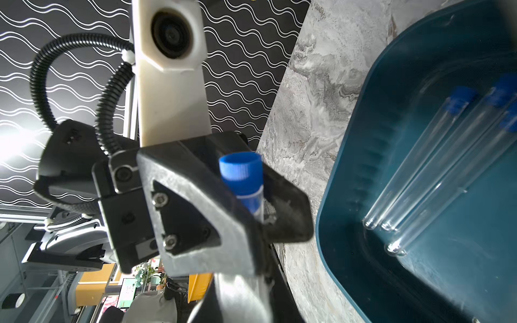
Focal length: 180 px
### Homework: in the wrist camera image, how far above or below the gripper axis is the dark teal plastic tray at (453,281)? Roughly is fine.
down: 7 centimeters

